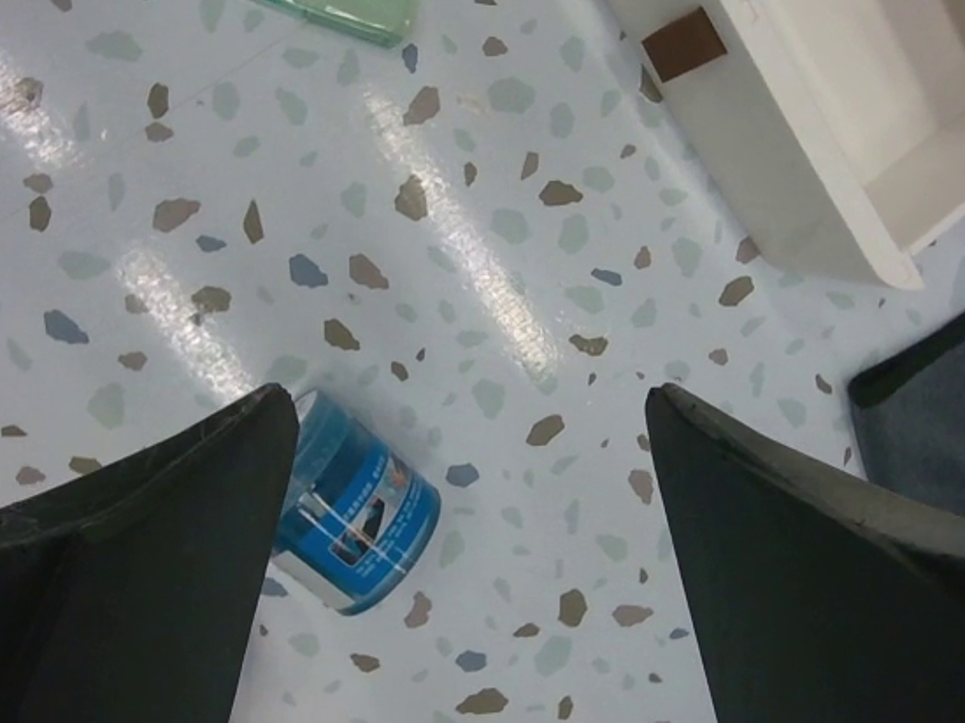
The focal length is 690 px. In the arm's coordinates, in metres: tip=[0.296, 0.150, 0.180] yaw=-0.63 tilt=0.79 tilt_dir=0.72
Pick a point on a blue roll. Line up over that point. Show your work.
Blue roll: pixel (353, 504)
Where the gripper would land: (394, 311)
Error right in the image ≈ -0.022 m
Error up in the image ≈ -0.067 m
Image right, in the arm's axes = (cos(yaw), sin(yaw)) = (cos(-0.63), sin(-0.63)) = (0.808, -0.589)
Image up, in the arm's axes = (-sin(yaw), cos(yaw)) = (0.589, 0.808)
Move = error right × image right + error up × image up = -0.022 × (0.808, -0.589) + (-0.067) × (0.589, 0.808) = (-0.057, -0.041) m
Goal = tip + move = (0.296, 0.150) + (-0.057, -0.041) = (0.239, 0.109) m
Length of the move = √((-0.057)² + (-0.041)²) = 0.070 m
Lined up before the move (within 0.02 m)? 0.070 ≥ 0.02, so no
